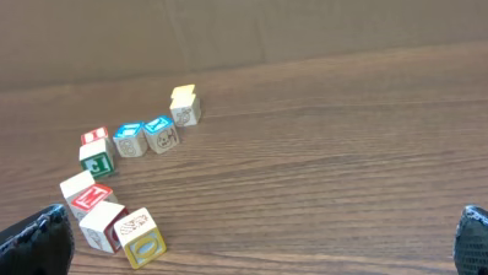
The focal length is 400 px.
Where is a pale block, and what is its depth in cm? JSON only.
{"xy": [160, 128], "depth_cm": 46.7}
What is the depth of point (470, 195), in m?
0.32
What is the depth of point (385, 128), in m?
0.43
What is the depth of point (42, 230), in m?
0.08
